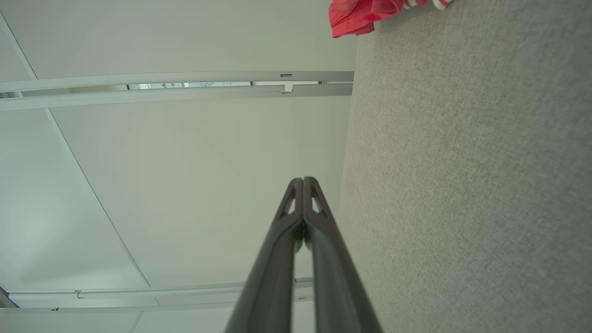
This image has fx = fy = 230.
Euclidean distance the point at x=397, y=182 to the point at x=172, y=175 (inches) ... 32.6
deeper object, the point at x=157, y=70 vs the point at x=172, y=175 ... point at x=172, y=175
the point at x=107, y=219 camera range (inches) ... 36.9
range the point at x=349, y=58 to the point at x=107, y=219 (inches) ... 44.6
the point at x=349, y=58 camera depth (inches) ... 26.9
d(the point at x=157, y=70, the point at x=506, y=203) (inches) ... 32.0
